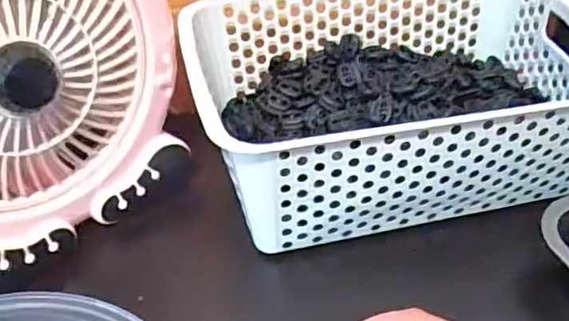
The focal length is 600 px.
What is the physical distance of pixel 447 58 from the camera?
1.960 ft

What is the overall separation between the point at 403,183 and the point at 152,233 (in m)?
0.22

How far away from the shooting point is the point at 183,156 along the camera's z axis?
510 mm

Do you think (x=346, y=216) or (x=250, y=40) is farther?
(x=250, y=40)

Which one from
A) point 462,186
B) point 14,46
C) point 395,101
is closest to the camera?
point 14,46

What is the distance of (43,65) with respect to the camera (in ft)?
1.34

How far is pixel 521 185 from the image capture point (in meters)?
0.46

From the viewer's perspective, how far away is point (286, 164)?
0.38 meters

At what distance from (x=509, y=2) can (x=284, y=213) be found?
0.33 meters

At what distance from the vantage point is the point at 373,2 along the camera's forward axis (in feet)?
1.88

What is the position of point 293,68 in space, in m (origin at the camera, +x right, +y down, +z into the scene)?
(0.010, -0.081, 0.553)

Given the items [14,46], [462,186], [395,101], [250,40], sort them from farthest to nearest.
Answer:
[250,40] > [395,101] > [462,186] > [14,46]

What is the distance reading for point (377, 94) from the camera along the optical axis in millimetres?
506

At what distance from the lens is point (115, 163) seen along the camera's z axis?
0.48 m

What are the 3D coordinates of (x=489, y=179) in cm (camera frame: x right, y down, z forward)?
(15.2, 1.4, 43.8)

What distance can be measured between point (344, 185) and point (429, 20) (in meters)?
0.26

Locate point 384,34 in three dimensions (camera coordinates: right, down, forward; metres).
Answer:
(0.097, -0.120, 0.590)

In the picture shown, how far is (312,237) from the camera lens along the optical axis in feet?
1.45

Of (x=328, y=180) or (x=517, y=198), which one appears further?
(x=517, y=198)

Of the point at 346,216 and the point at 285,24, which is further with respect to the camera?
the point at 285,24

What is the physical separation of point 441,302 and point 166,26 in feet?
1.01

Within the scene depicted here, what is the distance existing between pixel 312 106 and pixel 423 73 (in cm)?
11.0

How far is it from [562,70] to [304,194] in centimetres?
28.1
